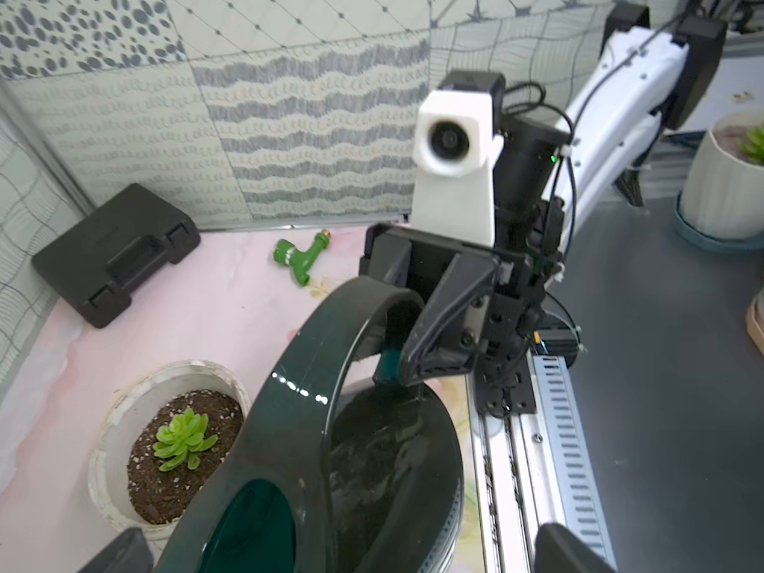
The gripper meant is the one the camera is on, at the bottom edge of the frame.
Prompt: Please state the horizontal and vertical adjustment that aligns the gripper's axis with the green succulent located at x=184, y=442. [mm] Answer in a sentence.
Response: Move 164 millimeters left and 208 millimeters down.

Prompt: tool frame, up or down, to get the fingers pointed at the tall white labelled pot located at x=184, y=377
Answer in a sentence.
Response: You'd move down.

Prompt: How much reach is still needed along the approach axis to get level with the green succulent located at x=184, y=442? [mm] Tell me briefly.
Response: Close to 258 millimeters.

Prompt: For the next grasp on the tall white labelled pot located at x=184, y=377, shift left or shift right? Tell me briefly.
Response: Confirmed: left.

